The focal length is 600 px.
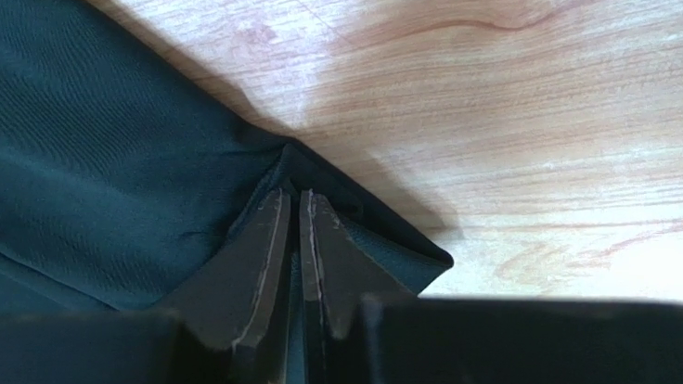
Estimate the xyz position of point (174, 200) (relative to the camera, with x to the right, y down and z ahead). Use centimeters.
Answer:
(-5.0, 0.2, 17.6)

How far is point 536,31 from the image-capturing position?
0.427 ft

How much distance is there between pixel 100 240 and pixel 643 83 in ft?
0.540

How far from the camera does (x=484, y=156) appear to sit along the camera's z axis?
15.3 centimetres

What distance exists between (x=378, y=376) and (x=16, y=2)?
15.2cm

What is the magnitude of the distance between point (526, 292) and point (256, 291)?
114 millimetres

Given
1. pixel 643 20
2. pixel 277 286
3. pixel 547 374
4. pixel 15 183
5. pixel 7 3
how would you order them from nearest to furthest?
pixel 547 374, pixel 277 286, pixel 643 20, pixel 7 3, pixel 15 183

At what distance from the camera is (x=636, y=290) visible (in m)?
0.170

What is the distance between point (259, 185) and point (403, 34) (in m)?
0.060

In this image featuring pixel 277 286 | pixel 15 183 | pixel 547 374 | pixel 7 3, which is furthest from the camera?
pixel 15 183

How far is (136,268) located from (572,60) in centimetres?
14.8

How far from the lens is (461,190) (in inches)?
6.33

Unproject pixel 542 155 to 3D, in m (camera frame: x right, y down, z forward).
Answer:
(0.049, -0.009, 0.149)

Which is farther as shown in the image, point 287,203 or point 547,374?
point 287,203

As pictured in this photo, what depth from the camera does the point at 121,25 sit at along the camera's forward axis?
14.9cm

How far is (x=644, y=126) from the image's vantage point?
139 mm

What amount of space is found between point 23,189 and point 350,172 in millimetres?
109

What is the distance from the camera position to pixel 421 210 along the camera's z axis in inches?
6.61

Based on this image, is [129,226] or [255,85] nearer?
[255,85]

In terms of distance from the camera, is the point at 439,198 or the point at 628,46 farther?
the point at 439,198

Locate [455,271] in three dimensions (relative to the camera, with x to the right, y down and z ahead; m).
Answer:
(0.033, 0.022, 0.179)

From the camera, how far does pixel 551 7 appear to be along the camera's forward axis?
126mm

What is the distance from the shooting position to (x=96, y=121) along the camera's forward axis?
16.3 cm
